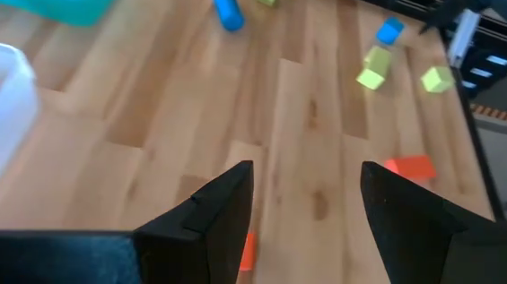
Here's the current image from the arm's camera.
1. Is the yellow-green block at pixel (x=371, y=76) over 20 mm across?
Yes.
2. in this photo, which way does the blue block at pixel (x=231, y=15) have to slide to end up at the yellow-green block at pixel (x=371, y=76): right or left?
Right.
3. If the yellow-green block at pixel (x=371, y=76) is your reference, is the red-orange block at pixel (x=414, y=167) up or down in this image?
Down.
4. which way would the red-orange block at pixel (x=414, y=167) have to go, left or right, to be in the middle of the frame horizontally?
Left.
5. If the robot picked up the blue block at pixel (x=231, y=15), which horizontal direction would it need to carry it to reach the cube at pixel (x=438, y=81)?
Right.
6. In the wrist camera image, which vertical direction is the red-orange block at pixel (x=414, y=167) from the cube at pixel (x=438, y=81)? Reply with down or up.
Down.
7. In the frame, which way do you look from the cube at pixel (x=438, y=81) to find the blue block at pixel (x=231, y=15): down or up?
Up.
